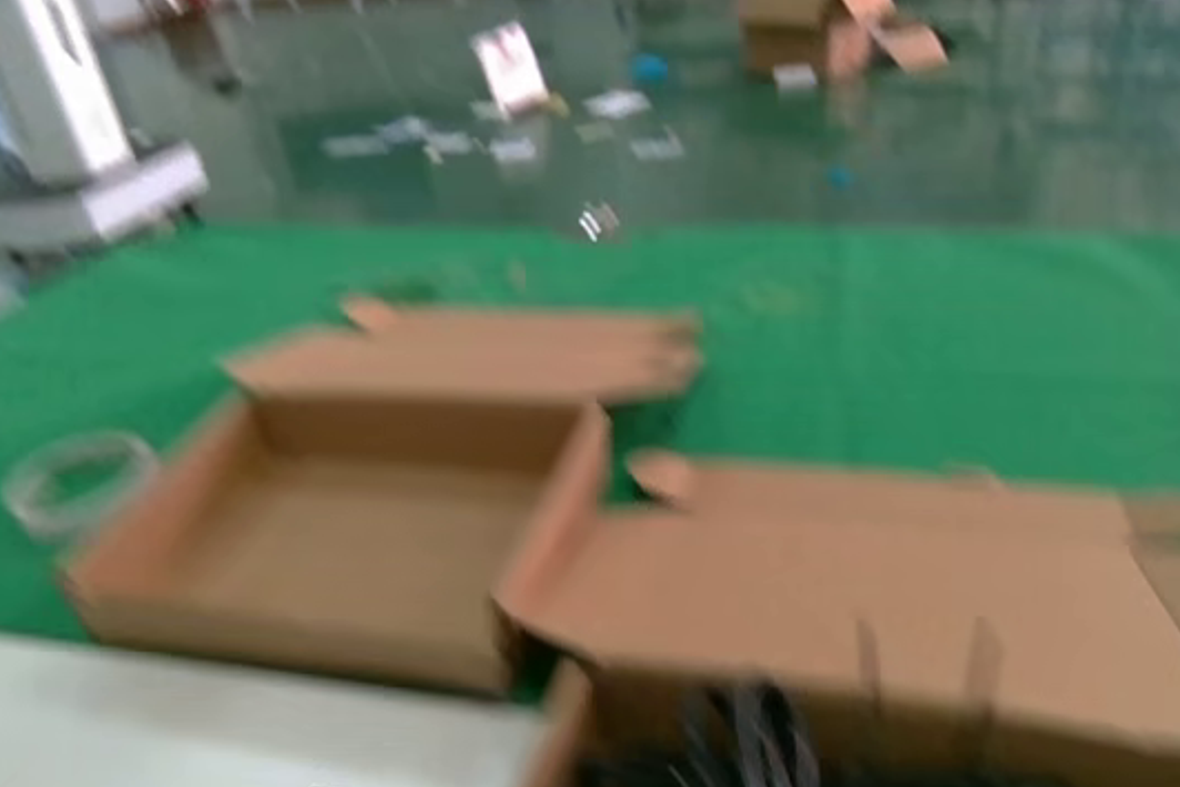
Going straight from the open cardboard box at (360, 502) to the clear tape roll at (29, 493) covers 23 centimeters.
